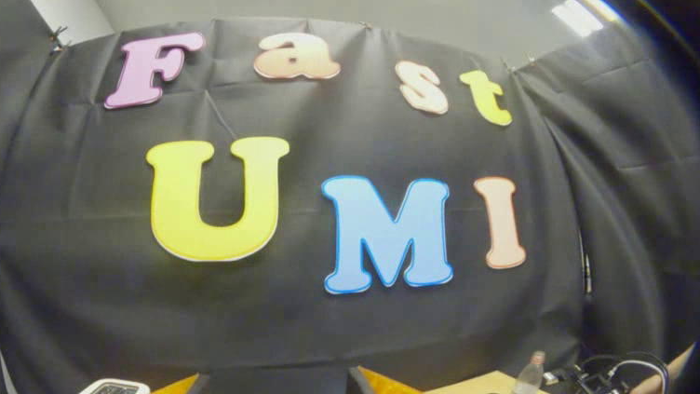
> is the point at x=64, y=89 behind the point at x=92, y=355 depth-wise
yes
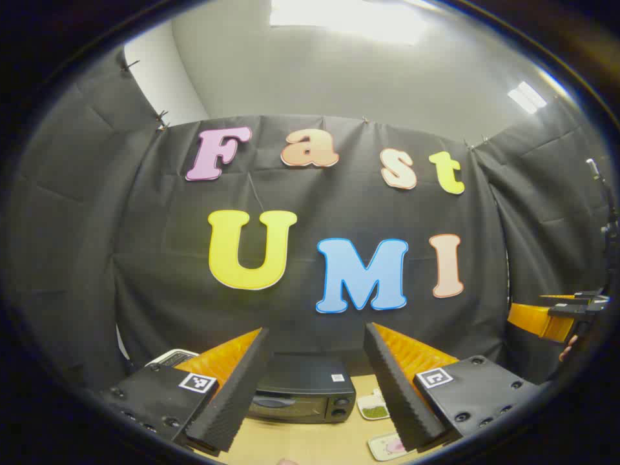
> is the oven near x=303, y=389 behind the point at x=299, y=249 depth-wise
no
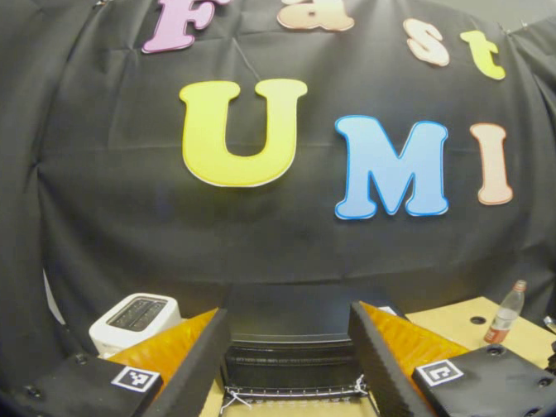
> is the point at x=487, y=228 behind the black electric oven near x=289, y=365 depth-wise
yes
